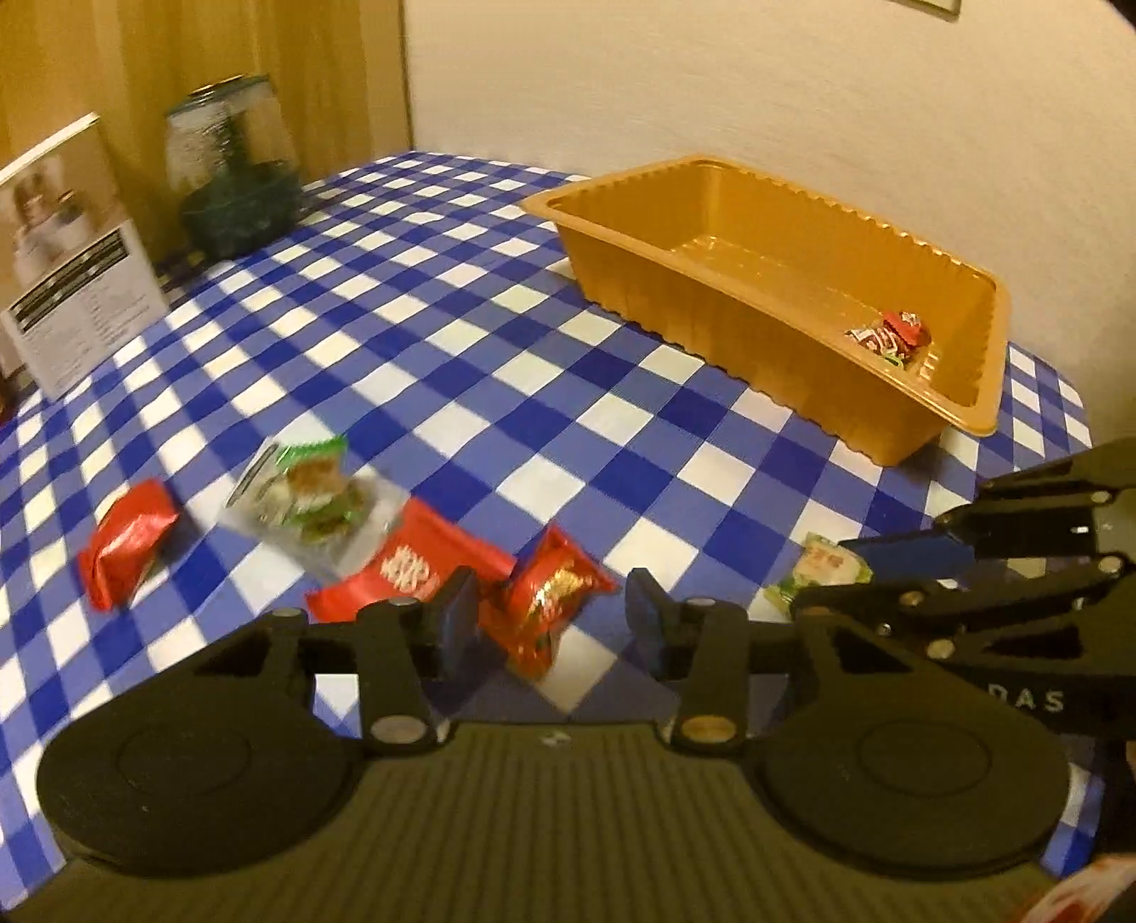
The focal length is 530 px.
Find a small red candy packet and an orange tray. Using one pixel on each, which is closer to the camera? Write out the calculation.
Small red candy packet: at (530, 620), depth ≈ 16.7 cm
Orange tray: at (743, 267), depth ≈ 36.6 cm
Compare the depths: 16.7 < 36.6
Closer: small red candy packet
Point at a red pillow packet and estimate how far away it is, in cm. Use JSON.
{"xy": [116, 562], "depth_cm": 17.3}
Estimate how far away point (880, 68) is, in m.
0.270
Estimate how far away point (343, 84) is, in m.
0.485
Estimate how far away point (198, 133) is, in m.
0.309
